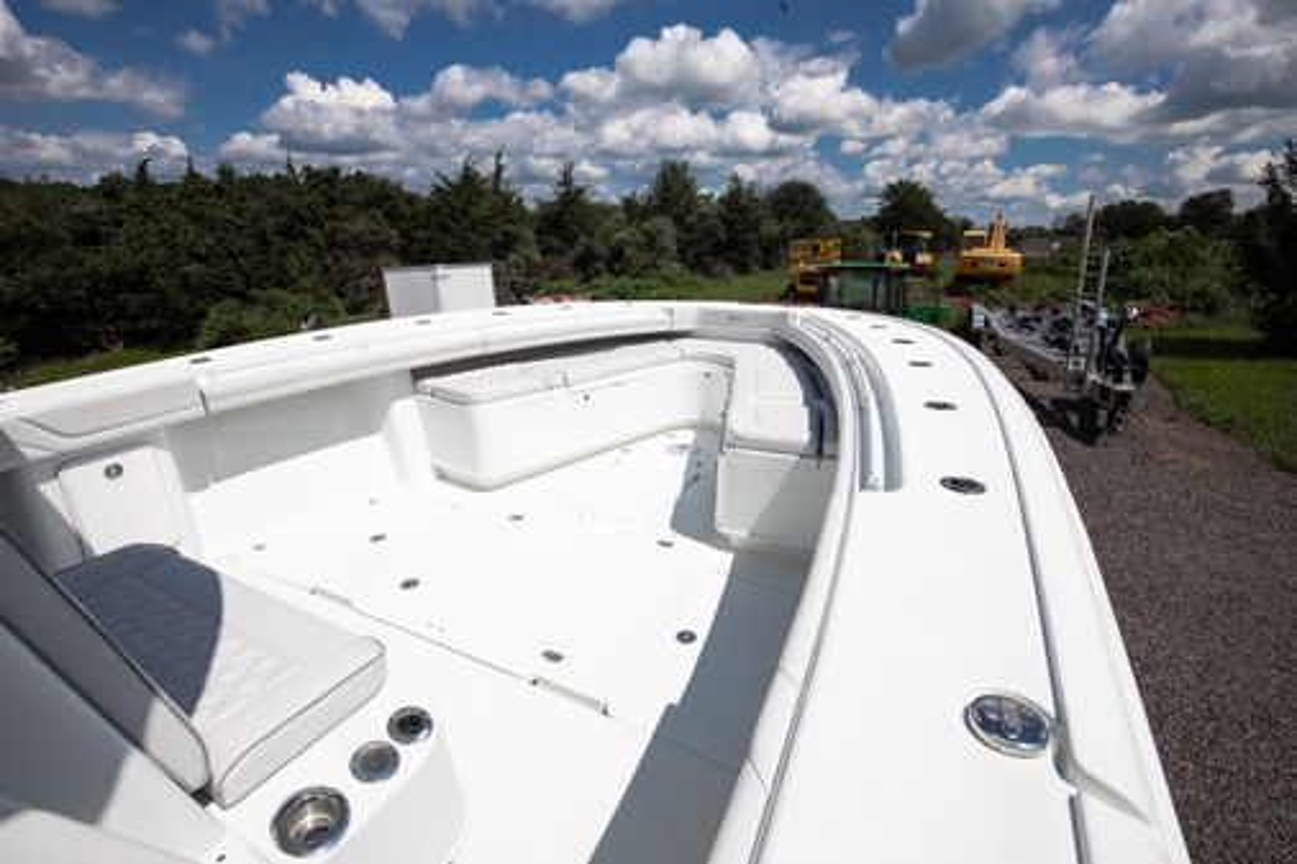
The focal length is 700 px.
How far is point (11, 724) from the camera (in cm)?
103.2
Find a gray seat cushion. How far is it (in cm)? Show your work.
Position in the image: (229, 657)
Endpoints: (78, 565), (334, 724)
Apparent size = sqrt((334 - 78)^2 + (724 - 565)^2) = 301 px
Real size ≈ 62.0 cm
Depth = focal length * real size / apparent size = 700 * 62.0 / 301 = 144.2 cm
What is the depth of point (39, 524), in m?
1.97
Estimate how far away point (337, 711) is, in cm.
141.4
